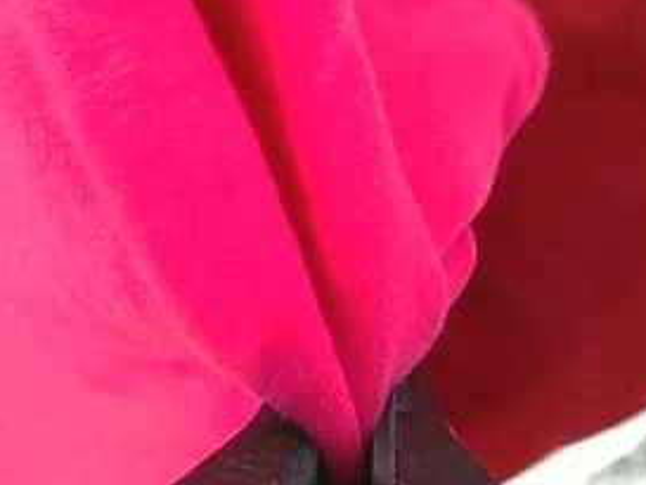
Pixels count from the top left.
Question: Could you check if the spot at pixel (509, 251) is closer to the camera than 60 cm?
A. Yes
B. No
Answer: A

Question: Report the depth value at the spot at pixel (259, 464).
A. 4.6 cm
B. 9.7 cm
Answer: B

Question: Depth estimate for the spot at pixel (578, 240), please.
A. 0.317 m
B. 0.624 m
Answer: A

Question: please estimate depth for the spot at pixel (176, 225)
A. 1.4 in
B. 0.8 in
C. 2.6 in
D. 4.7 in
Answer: D

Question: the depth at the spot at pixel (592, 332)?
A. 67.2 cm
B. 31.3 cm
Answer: B

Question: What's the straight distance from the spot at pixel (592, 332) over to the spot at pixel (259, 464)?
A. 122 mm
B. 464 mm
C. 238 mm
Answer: C

